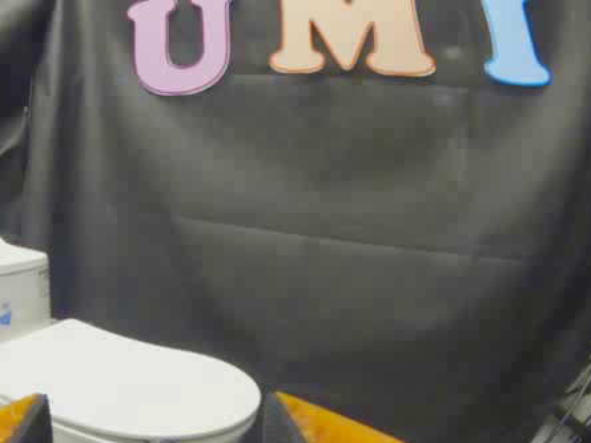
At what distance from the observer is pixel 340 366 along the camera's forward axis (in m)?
0.840

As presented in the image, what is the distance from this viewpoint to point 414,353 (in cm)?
82.9

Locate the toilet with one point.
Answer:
(53, 389)

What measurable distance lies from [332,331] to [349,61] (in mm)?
627

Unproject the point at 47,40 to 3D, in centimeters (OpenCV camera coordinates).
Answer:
(-59.5, -53.7, 85.8)

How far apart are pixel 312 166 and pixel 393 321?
388mm

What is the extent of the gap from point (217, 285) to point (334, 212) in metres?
0.290

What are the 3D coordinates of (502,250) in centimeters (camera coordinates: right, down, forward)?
(44.0, 6.9, 81.5)

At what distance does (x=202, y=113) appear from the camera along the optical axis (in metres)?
0.868

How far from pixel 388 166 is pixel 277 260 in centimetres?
30.5

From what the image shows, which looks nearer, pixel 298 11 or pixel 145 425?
pixel 145 425

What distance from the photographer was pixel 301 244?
84.8 centimetres

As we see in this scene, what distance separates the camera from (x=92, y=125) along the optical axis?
877 millimetres

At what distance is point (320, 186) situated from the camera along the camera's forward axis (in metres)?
0.847

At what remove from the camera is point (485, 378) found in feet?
2.683

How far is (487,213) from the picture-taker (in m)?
0.818

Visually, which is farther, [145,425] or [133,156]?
[133,156]
